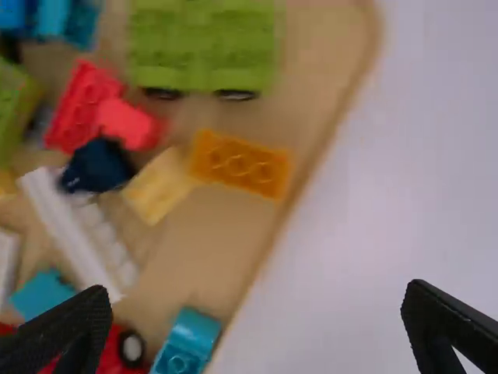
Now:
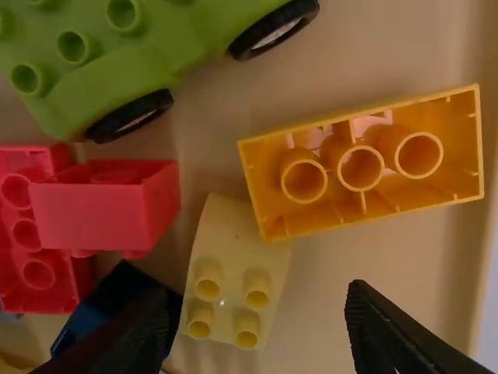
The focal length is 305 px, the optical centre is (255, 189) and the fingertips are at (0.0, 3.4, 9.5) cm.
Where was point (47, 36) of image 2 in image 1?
[154, 46]
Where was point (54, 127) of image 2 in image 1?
[133, 80]
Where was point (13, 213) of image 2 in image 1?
[79, 100]
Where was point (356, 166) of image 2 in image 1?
[237, 163]
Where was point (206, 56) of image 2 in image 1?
[204, 90]
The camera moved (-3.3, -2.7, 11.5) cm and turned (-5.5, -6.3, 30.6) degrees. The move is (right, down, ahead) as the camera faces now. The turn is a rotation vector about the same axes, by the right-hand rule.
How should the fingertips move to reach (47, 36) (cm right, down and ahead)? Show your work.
Match in image 1: (154, 46)
Lens distortion: small
With the camera's turn undone = (154, 46) rotated by (5.5, 6.3, -30.6) degrees = (120, 81)
Disparity in x = 120 − 47 = 73 px
Pixels from centre = 120 − 255 = -135 px
Depth = (focal length × move right − pixels from centre × move ahead) / disparity = (305 × (-3.3) − (-135) × 11.5) / 73 = (-1006.5 − (-1552.5)) / 73 = 546 / 73 = 7.5 cm
Right of the camera = (x − centre x) × depth / focal length = (47 − 255) × 7.5 / 305 = -5.1 cm
Down from the camera = (y − centre y) × depth / focal length = (36 − 189) × 7.5 / 305 = -3.8 cm
From the fingertips = (right, down, depth) − fingertips = (-5.1, -3.8, 7.5) − (0.0, 3.4, 9.5) = (-5.1, -7.2, -2.0) cm
If I closed now, would that point be between the fingertips? no
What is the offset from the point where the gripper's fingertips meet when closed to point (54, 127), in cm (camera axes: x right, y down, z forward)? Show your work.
Match in image 1: (133, 80)
Lens distortion: small
With the camera's turn undone = (133, 80) rotated by (5.5, 6.3, -30.6) degrees = (122, 122)
Disparity in x = 122 − 54 = 68 px
Pixels from centre = 122 − 255 = -133 px
Depth = (focal length × move right − pixels from centre × move ahead) / disparity = (305 × (-3.3) − (-133) × 11.5) / 68 = (-1006.5 − (-1529.5)) / 68 = 523 / 68 = 7.7 cm
Right of the camera = (x − centre x) × depth / focal length = (54 − 255) × 7.7 / 305 = -5.1 cm
Down from the camera = (y − centre y) × depth / focal length = (127 − 189) × 7.7 / 305 = -1.6 cm
From the fingertips = (right, down, depth) − fingertips = (-5.1, -1.6, 7.7) − (0.0, 3.4, 9.5) = (-5.1, -5.0, -1.8) cm
If I closed now, would that point be between the fingertips? no
